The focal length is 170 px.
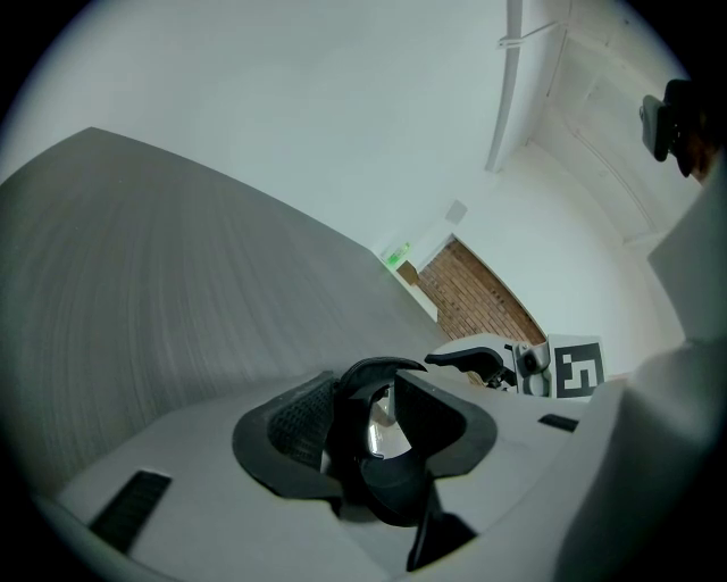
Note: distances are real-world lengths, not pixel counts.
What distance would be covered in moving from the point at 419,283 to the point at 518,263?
1.117 m

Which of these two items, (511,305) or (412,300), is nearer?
(412,300)

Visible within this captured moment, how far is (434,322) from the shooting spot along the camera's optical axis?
937 millimetres

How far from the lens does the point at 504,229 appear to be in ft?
4.620

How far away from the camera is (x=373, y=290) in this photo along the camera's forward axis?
19.83 inches

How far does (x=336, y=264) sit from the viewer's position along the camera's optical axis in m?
0.428

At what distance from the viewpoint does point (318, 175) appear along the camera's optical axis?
0.469 meters

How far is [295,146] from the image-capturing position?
0.351m

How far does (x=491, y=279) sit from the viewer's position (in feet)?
5.322

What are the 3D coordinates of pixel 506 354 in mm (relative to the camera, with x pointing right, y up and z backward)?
(164, -74, -150)

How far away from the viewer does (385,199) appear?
2.607ft

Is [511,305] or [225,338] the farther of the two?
[511,305]

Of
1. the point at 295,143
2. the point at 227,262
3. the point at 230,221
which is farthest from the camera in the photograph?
the point at 295,143

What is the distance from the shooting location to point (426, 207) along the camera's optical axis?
118.1 cm

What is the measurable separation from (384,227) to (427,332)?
27.08 inches

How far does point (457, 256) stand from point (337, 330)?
199.2 centimetres

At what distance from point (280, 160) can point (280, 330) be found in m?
0.443

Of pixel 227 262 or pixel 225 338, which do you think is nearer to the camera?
pixel 225 338

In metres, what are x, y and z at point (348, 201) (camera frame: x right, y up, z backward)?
(-0.047, 0.353, -0.650)

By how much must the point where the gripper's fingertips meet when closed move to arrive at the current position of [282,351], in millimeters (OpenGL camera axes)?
(-75, -2, -27)

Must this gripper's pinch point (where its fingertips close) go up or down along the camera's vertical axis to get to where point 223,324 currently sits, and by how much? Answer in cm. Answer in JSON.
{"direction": "up", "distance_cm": 2.5}

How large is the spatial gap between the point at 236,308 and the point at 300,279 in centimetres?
12.6

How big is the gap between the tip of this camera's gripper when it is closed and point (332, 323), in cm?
13.0

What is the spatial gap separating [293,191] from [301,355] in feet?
1.628

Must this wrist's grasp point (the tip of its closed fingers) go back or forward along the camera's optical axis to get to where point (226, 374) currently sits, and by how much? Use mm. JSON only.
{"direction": "back", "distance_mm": 23}

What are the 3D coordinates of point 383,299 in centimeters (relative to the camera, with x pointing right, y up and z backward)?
(7.2, -3.4, -51.2)

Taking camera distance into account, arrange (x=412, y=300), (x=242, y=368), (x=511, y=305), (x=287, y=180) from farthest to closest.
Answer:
(x=511, y=305) → (x=412, y=300) → (x=287, y=180) → (x=242, y=368)
